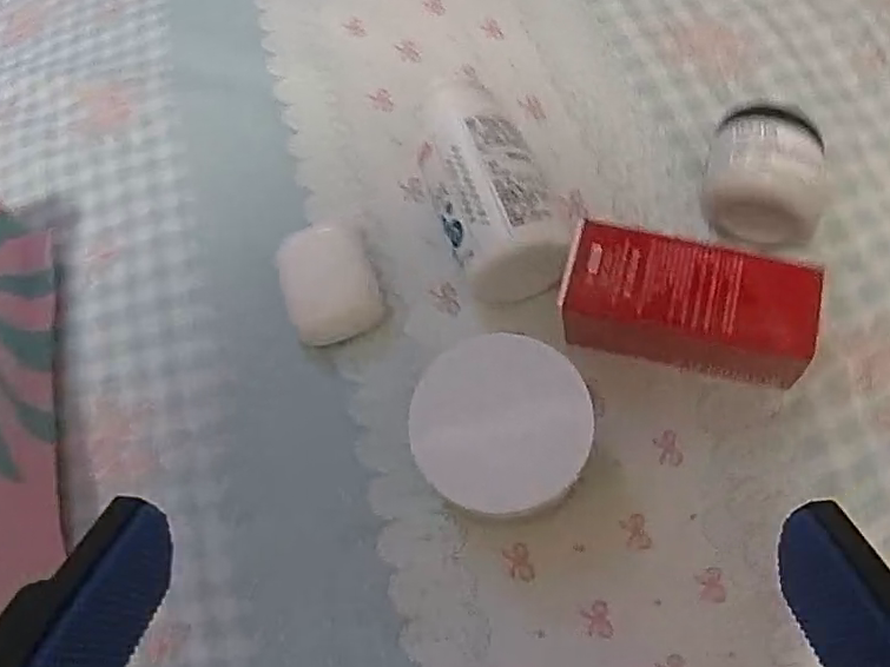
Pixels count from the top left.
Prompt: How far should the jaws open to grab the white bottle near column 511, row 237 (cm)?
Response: My estimate is 4.7 centimeters.

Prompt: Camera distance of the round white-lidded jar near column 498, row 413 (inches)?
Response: 10.2 inches from the camera.

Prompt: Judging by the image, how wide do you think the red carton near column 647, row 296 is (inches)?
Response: Best guess: 2.0 inches.

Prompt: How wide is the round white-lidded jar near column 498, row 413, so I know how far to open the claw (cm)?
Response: Probably around 6.6 centimeters.

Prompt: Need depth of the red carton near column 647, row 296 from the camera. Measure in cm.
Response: Approximately 27.0 centimeters.

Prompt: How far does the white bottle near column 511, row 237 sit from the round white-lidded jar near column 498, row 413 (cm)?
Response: Looks like 6.9 centimeters.

